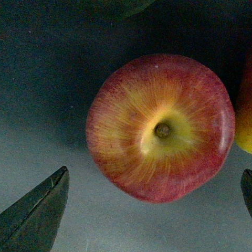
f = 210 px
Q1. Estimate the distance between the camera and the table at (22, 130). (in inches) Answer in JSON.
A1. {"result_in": 5.8}

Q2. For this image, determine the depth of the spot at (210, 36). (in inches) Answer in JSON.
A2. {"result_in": 6.0}

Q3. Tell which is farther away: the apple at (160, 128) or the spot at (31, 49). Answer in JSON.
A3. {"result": "spot at (31, 49)"}

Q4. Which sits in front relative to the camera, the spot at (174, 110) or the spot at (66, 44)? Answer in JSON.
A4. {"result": "spot at (174, 110)"}

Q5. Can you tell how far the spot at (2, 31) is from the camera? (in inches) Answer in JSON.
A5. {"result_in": 5.4}

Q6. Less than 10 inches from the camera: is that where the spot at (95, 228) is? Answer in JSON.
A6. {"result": true}

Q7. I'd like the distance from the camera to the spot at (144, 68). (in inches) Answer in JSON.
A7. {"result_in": 3.6}

